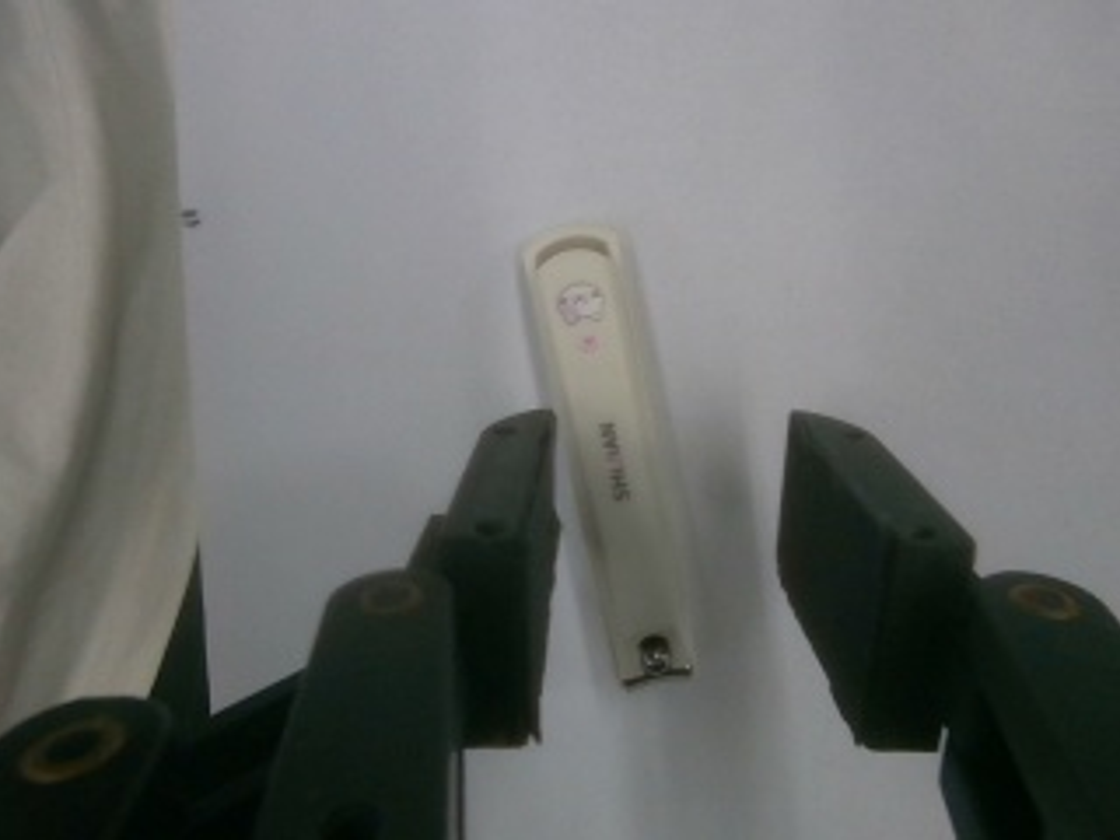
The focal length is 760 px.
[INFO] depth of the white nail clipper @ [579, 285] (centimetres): 12.1
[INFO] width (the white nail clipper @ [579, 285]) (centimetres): 1.6
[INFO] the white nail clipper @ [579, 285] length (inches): 2.8
